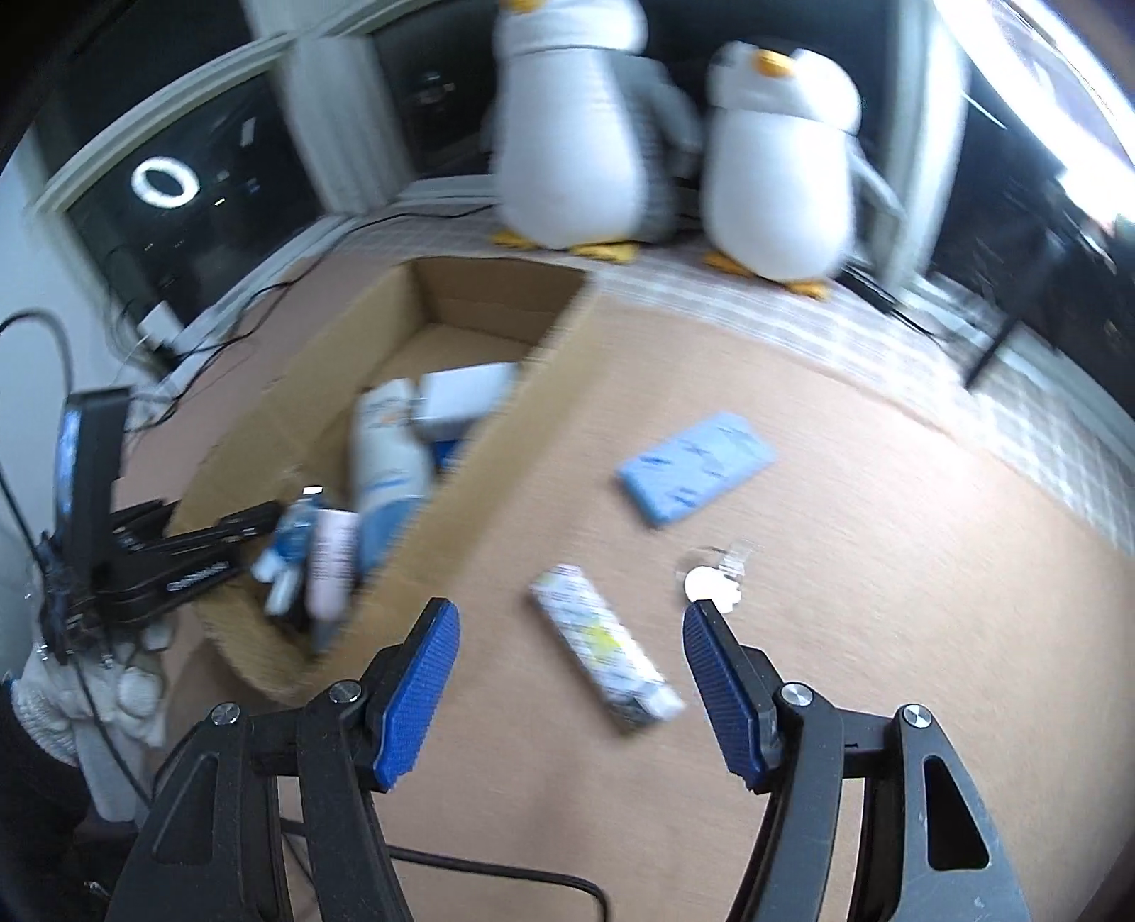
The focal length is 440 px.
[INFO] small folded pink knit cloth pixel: No small folded pink knit cloth in this image.
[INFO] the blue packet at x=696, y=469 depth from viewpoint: 216 mm.
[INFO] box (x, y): x=497, y=469
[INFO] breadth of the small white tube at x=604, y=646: 26 mm.
